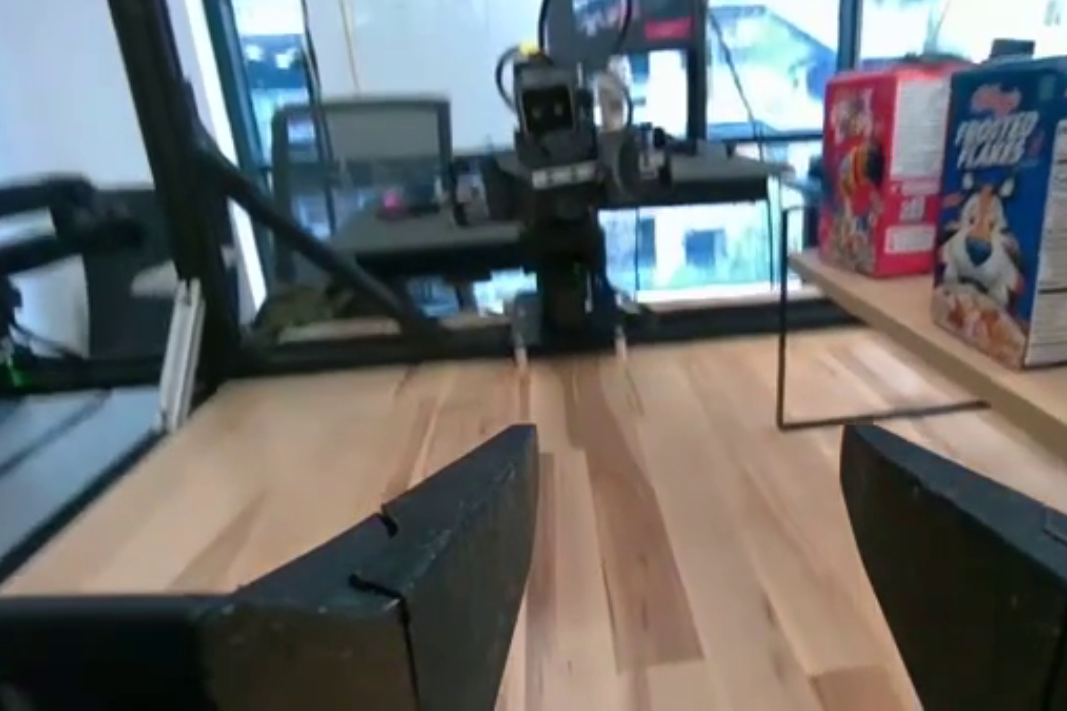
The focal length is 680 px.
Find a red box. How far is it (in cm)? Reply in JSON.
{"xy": [889, 102], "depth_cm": 40.2}
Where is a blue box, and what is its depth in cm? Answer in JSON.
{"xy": [1049, 118], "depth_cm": 25.4}
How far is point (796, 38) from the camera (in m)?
3.443
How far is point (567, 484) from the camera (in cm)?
49.5
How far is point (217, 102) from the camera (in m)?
3.261
